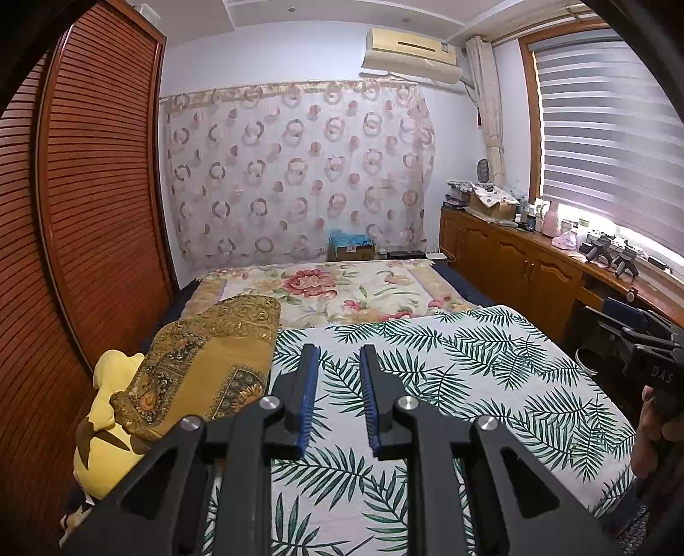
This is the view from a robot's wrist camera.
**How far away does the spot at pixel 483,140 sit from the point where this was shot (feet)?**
about 6.6 feet

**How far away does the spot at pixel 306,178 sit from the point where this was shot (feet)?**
about 6.4 feet

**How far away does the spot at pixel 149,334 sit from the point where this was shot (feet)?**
about 2.9 feet

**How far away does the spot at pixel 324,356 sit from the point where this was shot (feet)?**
about 1.4 feet

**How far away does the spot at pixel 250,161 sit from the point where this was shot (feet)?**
about 6.0 feet

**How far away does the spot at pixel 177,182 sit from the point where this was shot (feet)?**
about 5.7 feet

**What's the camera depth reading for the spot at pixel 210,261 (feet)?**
about 6.8 feet

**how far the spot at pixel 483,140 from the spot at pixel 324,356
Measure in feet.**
about 8.6 feet

